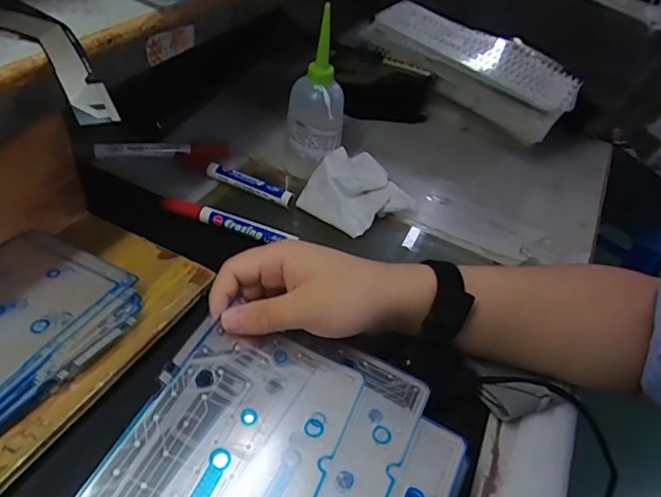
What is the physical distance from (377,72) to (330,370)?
45.5 centimetres

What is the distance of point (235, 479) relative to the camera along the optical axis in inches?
11.04

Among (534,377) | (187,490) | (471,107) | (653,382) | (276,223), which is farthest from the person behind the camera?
(471,107)

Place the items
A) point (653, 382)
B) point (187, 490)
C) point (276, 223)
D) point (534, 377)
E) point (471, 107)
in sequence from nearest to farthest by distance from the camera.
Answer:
point (187, 490) < point (653, 382) < point (534, 377) < point (276, 223) < point (471, 107)

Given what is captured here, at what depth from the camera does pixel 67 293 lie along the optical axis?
0.367m

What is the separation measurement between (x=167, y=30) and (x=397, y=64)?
1.217 feet

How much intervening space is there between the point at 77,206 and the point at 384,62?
0.418m

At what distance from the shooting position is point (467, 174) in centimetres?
65.8

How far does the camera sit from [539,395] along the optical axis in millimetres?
384

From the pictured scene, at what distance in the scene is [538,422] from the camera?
38.3 centimetres

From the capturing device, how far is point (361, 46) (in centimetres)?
68.3

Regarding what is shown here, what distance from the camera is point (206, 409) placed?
0.302 m

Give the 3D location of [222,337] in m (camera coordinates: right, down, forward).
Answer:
(-0.071, 0.058, 0.330)

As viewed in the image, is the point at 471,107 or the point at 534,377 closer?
the point at 534,377

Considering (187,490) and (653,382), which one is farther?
(653,382)

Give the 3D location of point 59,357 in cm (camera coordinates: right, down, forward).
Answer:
(-17.8, 7.2, 33.0)

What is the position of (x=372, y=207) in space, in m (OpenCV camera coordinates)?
(0.045, -0.044, 0.541)

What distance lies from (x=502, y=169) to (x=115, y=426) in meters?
0.539

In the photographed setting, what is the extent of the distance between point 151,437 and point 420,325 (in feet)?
0.618

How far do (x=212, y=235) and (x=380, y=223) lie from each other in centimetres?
17.8

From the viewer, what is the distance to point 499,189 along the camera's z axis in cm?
62.0

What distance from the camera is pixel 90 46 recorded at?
29.9 cm
